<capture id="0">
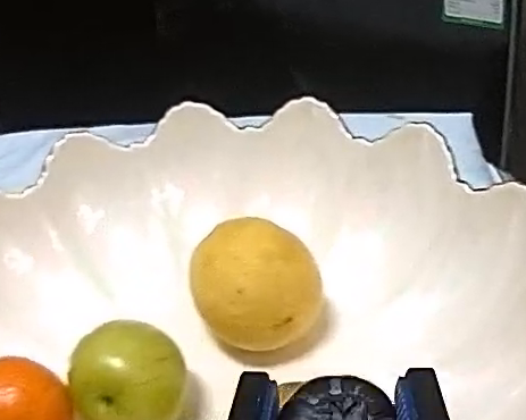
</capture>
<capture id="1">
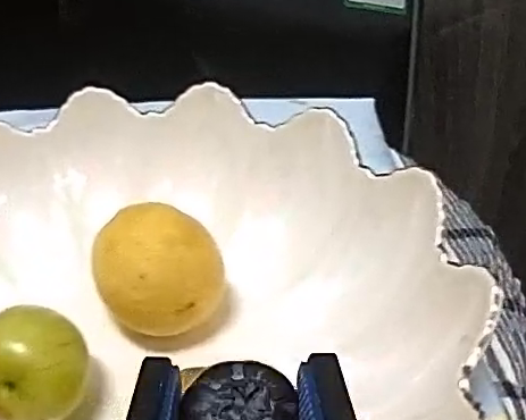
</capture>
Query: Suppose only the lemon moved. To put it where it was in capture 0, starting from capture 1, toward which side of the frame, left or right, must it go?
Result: right
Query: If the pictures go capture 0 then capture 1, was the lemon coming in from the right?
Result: yes
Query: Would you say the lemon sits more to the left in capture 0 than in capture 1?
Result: no
